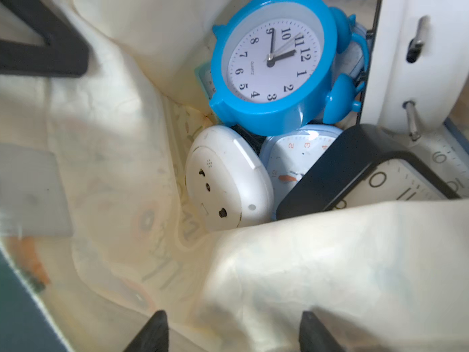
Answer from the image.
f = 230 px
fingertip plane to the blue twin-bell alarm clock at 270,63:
11 centimetres
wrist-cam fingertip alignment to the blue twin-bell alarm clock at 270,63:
right by 2 centimetres / up by 10 centimetres
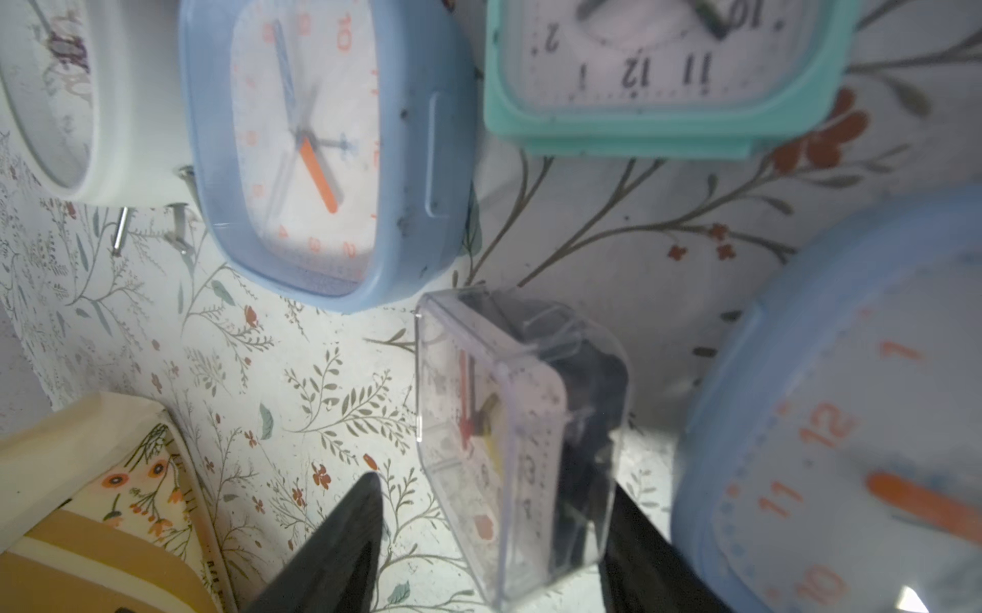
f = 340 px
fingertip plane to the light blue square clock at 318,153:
5 centimetres
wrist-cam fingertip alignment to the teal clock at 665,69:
right by 3 centimetres / up by 10 centimetres
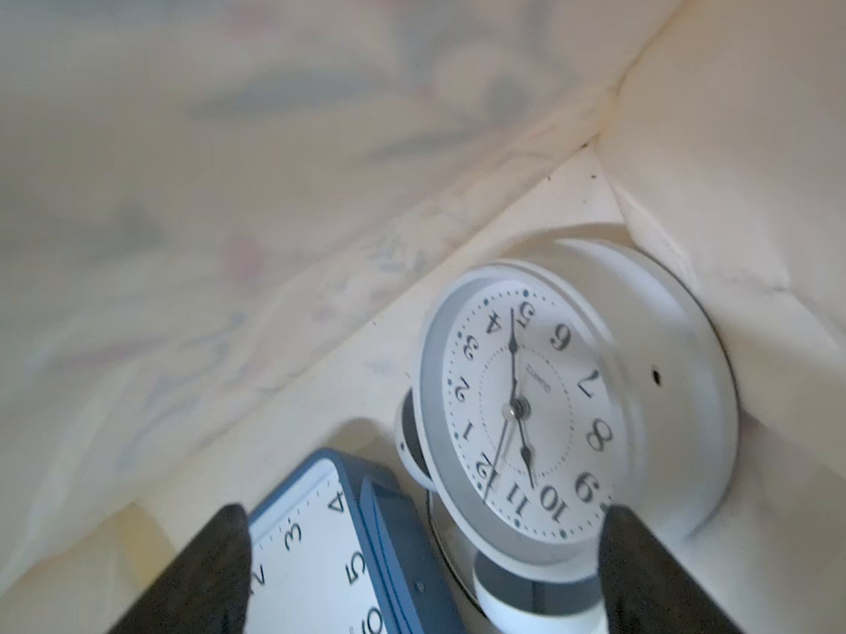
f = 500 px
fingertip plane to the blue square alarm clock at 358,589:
7 centimetres
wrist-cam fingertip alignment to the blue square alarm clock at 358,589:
left by 3 centimetres / down by 13 centimetres
